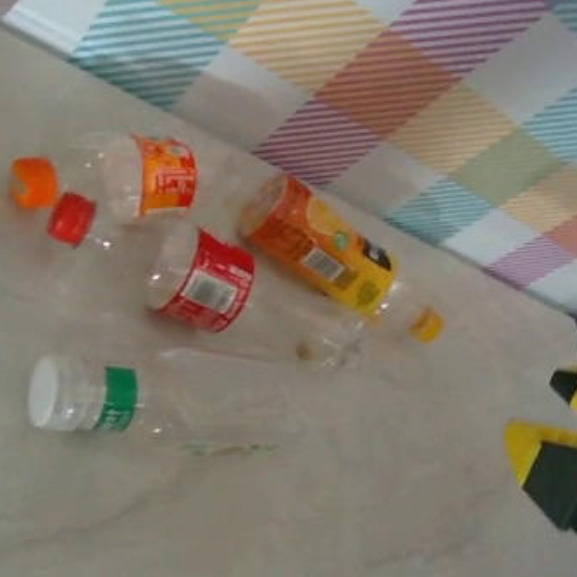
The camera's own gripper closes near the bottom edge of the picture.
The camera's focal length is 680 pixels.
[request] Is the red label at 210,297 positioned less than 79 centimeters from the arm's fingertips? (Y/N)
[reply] Y
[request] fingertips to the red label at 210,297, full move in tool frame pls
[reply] left by 6.6 centimeters; down by 11.3 centimeters; forward by 32.6 centimeters
